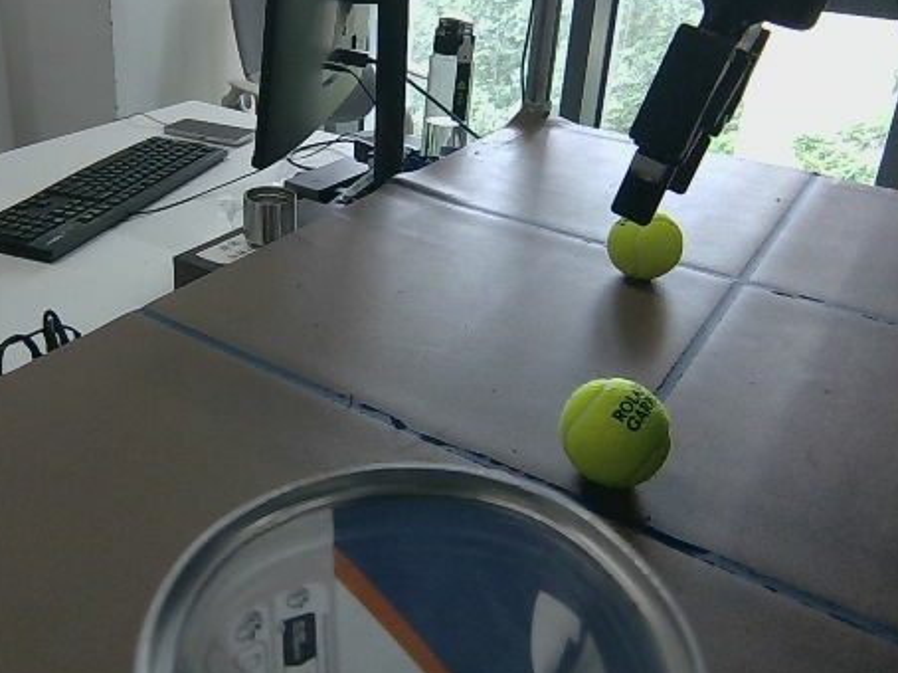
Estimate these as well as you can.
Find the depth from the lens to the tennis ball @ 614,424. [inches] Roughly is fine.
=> 22 in or so.
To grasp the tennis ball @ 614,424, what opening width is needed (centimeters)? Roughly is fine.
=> About 7 cm, judging by the image.
